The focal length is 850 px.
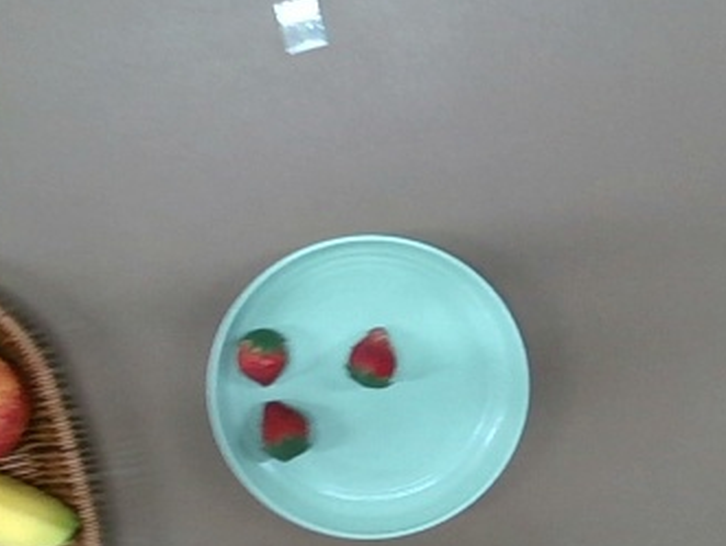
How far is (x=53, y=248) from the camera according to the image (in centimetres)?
53.5

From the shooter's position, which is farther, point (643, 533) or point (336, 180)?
point (643, 533)

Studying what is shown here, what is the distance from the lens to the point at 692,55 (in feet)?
1.689

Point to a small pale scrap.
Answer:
(299, 23)

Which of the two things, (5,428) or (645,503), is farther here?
(645,503)

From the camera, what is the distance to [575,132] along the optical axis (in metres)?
0.523

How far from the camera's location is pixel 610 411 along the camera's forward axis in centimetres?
55.8

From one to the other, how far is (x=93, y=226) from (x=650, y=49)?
359 mm

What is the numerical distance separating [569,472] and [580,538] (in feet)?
0.162

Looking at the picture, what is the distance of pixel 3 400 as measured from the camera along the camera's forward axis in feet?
1.627

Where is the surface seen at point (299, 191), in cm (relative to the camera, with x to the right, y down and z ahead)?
(-4.0, -5.0, 53.0)

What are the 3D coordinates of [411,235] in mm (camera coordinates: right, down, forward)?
(30, -23, 536)

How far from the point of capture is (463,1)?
20.00 inches

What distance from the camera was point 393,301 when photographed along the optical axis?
54.0cm

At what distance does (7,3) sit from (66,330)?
20.3 cm

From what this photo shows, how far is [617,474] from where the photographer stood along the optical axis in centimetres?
56.7

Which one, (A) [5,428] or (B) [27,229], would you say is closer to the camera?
(A) [5,428]

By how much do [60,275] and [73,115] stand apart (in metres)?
0.101
